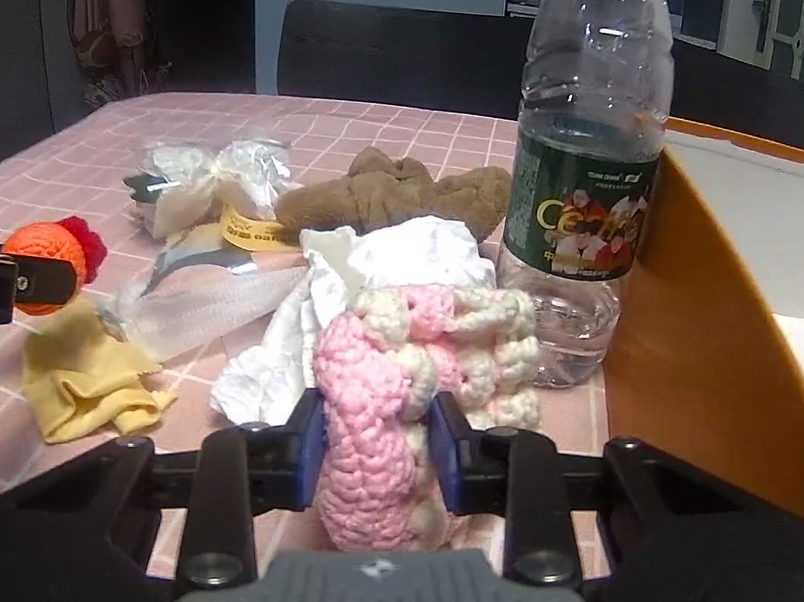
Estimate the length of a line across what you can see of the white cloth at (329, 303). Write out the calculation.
Real size ≈ 12.6 cm
Opposite edges: (218, 376), (455, 222)
Size in the image = √((455 − 218)² + (376 − 222)²) = 283 px
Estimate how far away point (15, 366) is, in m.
0.244
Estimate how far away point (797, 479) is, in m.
0.081
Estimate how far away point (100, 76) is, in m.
2.469
